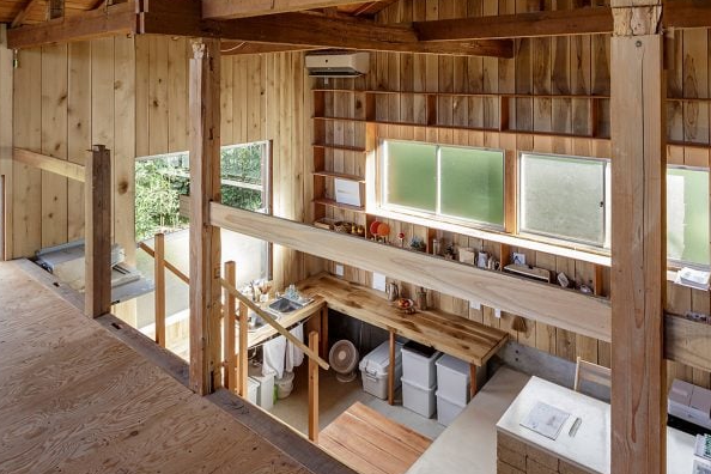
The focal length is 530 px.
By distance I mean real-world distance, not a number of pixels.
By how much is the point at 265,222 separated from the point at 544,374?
4837mm

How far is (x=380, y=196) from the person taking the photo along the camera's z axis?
292 inches

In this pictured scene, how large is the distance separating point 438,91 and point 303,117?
6.75 ft

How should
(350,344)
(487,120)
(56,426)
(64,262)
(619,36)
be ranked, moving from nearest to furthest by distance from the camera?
(619,36) → (56,426) → (64,262) → (487,120) → (350,344)

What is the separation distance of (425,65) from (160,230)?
3733 mm

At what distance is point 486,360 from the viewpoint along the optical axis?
20.0 feet

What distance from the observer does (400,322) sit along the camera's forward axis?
666 cm

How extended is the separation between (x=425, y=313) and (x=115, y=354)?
4.52 metres

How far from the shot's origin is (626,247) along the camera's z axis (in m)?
1.27

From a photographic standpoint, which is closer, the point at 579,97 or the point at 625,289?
the point at 625,289

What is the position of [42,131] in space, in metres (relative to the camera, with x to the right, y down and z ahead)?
(-2.68, -0.91, 4.68)

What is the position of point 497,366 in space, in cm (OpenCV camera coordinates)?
(176, 161, 643)

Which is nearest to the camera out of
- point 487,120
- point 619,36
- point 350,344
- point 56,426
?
point 619,36

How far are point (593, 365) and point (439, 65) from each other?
12.9ft

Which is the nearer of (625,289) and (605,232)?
(625,289)

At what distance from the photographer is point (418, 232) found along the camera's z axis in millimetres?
6936

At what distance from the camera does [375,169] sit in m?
7.35

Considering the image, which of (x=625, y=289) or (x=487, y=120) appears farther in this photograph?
(x=487, y=120)

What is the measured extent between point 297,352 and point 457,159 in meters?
3.39

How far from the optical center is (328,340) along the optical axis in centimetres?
799

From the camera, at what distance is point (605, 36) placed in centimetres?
518

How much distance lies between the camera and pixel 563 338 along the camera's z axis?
5.86m

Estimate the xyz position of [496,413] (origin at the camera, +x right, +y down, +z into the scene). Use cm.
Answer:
(151, 189, 555)
